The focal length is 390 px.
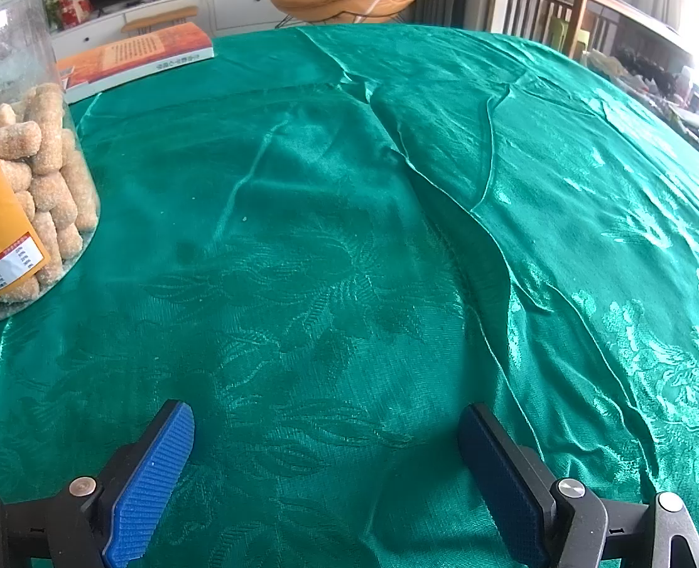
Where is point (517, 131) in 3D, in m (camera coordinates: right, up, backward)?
(0.128, 0.116, -0.259)

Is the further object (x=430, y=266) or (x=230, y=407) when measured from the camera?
(x=430, y=266)

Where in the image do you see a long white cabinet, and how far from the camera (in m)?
[202,10], 1.968 m

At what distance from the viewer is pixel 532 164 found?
0.748 ft

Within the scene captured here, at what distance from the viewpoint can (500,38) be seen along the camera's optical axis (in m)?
0.487

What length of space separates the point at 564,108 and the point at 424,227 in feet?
0.881

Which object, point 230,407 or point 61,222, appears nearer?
point 230,407

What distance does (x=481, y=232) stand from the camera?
0.168 meters

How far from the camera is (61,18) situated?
162.7 cm

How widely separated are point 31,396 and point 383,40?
48.0 cm

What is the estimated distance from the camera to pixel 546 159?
235 millimetres

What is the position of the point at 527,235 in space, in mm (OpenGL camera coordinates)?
(90, 25, -180)

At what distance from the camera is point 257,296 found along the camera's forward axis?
0.147m

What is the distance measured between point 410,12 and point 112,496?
9.000ft

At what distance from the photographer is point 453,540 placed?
9.3cm

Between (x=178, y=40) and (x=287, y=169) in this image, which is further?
(x=178, y=40)

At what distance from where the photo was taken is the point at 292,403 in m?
0.120

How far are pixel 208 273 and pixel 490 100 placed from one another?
277mm
